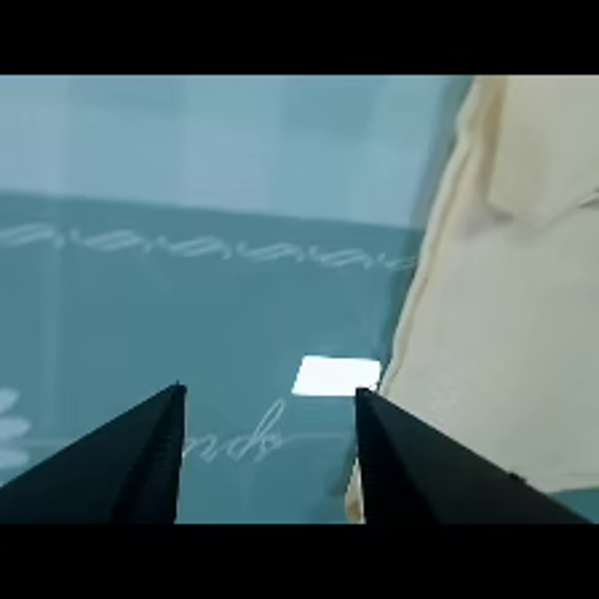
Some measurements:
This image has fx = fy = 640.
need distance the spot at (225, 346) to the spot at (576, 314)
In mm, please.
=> 206 mm
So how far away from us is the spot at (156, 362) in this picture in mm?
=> About 305 mm from the camera.
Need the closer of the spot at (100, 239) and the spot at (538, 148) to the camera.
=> The nearer one is the spot at (100, 239).
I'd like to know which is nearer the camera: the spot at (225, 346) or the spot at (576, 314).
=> The spot at (225, 346) is closer.
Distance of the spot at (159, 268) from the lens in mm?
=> 280 mm or so.
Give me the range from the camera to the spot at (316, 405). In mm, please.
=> Maybe 350 mm.
